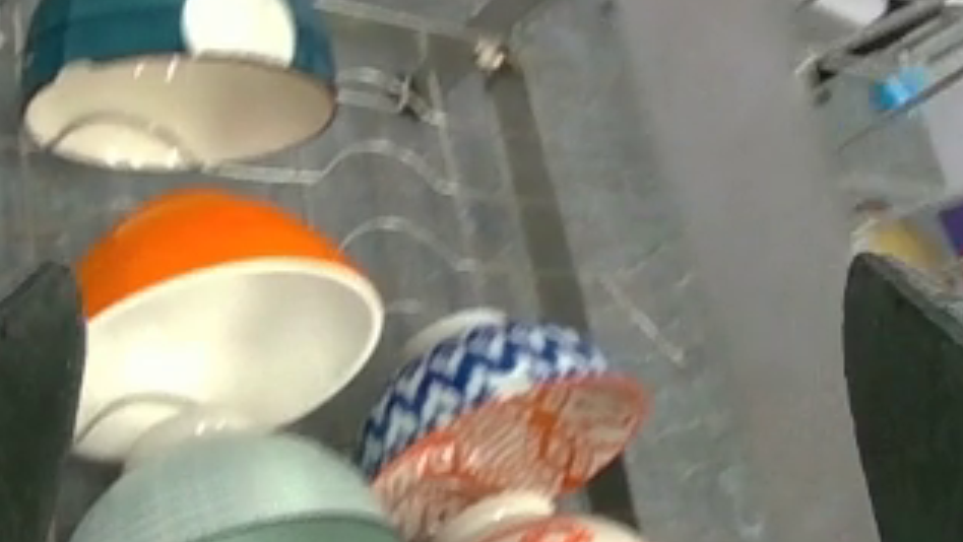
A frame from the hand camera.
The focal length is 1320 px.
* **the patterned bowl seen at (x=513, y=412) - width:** 68mm.
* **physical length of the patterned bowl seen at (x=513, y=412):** 102mm.
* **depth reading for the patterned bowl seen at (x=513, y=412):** 483mm.
